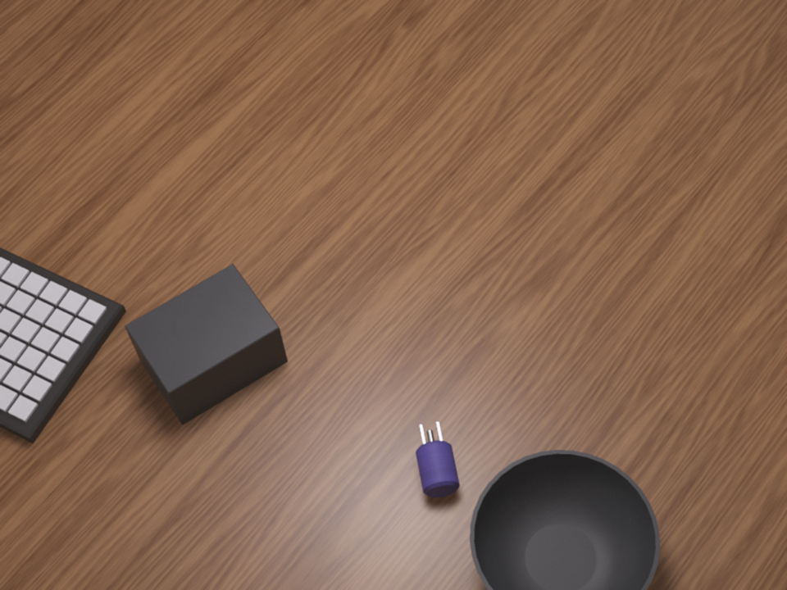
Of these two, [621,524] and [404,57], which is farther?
[404,57]

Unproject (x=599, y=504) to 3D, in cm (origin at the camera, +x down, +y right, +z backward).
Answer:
(15.2, 14.9, -100.0)

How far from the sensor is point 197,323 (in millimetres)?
1042

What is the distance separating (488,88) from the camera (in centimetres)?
121.2

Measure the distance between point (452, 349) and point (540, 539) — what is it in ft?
0.558

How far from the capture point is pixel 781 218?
1131 millimetres

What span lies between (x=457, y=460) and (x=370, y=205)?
0.242 meters

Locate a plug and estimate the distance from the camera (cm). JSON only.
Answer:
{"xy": [437, 466], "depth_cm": 100.8}

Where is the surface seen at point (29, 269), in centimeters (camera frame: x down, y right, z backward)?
(-2.1, -29.7, -112.5)

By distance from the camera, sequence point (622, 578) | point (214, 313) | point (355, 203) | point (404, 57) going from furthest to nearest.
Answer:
1. point (404, 57)
2. point (355, 203)
3. point (214, 313)
4. point (622, 578)

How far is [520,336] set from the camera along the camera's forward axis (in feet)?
3.572

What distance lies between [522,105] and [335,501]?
15.54 inches

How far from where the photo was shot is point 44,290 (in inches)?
43.72

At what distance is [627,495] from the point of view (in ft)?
3.221

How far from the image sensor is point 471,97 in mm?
1208

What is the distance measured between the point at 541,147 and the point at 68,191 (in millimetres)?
405

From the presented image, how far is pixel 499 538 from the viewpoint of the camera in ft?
3.257

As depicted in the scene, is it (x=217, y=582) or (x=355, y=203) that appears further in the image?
(x=355, y=203)
